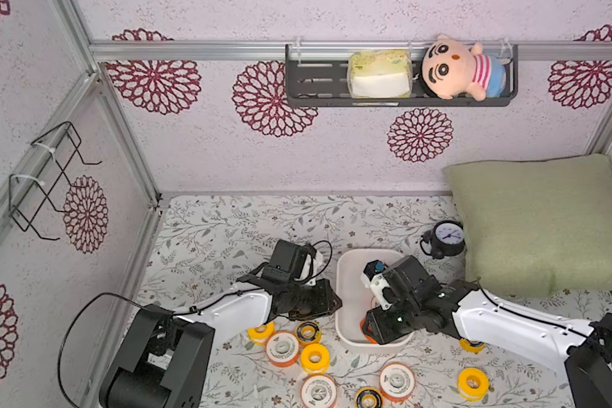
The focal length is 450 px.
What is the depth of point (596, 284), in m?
0.940
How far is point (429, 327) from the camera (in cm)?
67.4
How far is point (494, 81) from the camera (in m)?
0.888
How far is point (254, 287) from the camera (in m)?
0.688
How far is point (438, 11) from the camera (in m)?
0.912
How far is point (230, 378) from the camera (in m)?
0.911
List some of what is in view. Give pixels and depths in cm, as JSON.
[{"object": "black yellow small tape roll", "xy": [309, 333], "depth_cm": 96.6}, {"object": "black round alarm clock", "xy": [447, 238], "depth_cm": 111.3}, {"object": "yellow tape roll", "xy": [322, 366], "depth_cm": 91.1}, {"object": "yellow tape roll", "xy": [472, 384], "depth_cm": 89.8}, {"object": "cartoon boy plush doll", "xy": [450, 68], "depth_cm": 86.1}, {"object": "green square pillow", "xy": [532, 226], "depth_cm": 98.4}]
